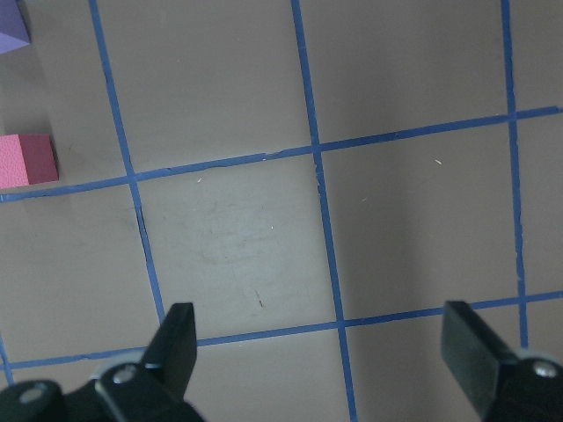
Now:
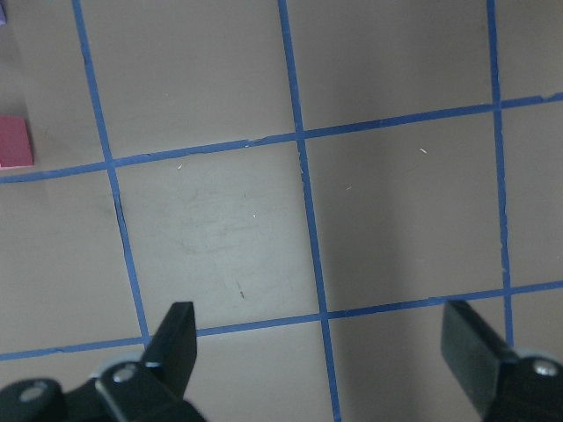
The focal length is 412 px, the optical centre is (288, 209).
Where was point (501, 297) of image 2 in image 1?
[516, 305]
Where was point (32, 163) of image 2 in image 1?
[58, 178]
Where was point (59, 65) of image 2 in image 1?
[81, 83]
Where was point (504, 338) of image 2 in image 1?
[519, 345]
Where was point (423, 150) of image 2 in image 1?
[438, 161]
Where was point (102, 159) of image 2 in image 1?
[124, 173]
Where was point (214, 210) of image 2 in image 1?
[232, 222]
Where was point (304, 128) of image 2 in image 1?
[320, 141]
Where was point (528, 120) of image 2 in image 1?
[543, 131]
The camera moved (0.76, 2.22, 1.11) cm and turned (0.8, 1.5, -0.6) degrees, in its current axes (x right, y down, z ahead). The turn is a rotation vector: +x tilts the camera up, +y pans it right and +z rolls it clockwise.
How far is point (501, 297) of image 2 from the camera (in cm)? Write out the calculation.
In image 1: (516, 305)
Lens distortion: small
With the camera's turn undone = (516, 305) rotated by (-0.8, -1.5, 0.6) degrees = (502, 312)
Shift in y = 312 − 297 = 15 px
Pixels from centre = 312 − 209 = 103 px
Depth = (focal length × move down − pixels from centre × move ahead) / shift = (412 × 2.22 − 103 × 1.11) / 15 = (914.64 − 114.33) / 15 = 800.31 / 15 = 53.4 cm
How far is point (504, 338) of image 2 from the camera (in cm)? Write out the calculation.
In image 1: (519, 345)
Lens distortion: small
With the camera's turn undone = (519, 345) rotated by (-0.8, -1.5, 0.6) degrees = (505, 352)
Shift in y = 352 − 338 = 14 px
Pixels from centre = 352 − 209 = 143 px
Depth = (focal length × move down − pixels from centre × move ahead) / shift = (412 × 2.22 − 143 × 1.11) / 14 = (914.64 − 158.73) / 14 = 755.91 / 14 = 54.0 cm
